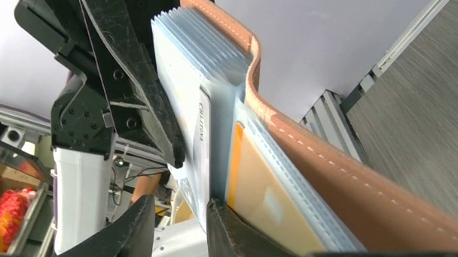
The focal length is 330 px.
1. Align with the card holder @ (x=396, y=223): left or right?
Right!
